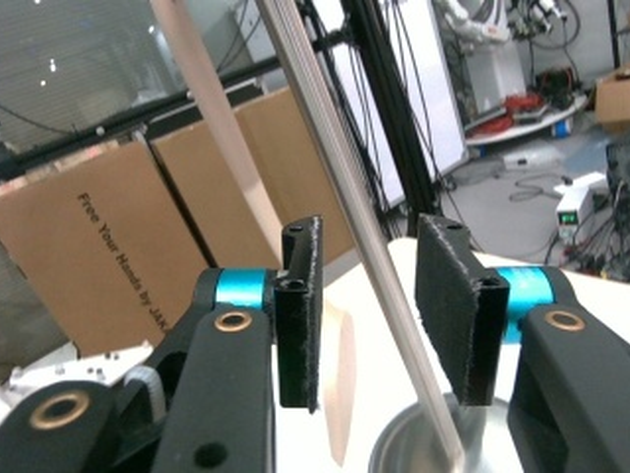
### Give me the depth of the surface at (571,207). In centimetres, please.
The camera is 154 centimetres from the surface at (571,207).

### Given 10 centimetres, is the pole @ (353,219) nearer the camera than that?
nope

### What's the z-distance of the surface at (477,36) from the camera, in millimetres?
Its depth is about 2512 millimetres.

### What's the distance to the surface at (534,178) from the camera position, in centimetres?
222 centimetres.

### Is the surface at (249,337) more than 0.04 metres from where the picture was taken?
yep

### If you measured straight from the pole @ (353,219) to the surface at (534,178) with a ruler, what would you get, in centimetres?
About 229 centimetres apart.

